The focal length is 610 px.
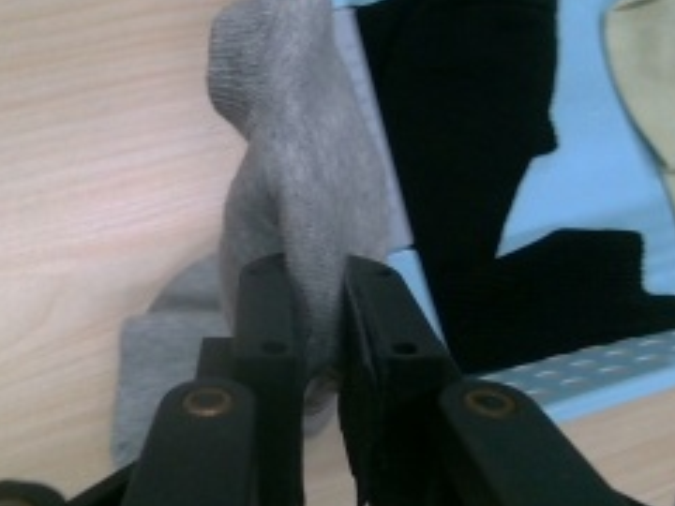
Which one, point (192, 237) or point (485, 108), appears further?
point (485, 108)

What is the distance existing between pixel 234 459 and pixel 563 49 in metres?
0.298

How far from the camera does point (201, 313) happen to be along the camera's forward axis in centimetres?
24.2

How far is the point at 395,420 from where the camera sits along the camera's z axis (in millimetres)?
79

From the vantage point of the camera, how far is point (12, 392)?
0.236 m

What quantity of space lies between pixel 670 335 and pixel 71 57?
26.9cm

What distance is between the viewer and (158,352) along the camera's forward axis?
23.7cm

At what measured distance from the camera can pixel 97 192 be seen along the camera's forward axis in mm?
250

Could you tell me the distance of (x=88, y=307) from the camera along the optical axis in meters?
0.246

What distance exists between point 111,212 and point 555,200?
20.3 cm

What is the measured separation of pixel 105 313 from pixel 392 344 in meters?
0.197

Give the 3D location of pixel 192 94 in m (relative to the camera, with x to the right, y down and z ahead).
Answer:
(-0.064, -0.070, 0.264)

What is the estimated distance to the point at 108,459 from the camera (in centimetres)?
24.4

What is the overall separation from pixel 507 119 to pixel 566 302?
0.279ft

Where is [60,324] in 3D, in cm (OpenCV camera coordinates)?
(-11.6, 3.0, 24.2)

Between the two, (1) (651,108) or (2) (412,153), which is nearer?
(2) (412,153)

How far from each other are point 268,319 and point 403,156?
0.645 ft

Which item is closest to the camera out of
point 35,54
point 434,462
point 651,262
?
point 434,462

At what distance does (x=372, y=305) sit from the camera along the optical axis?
9.1 cm

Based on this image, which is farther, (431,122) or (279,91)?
(431,122)

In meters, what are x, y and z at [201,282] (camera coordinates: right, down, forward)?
(-0.057, 0.012, 0.250)

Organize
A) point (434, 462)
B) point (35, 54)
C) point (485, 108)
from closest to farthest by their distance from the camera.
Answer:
point (434, 462)
point (35, 54)
point (485, 108)

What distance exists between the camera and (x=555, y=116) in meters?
0.305
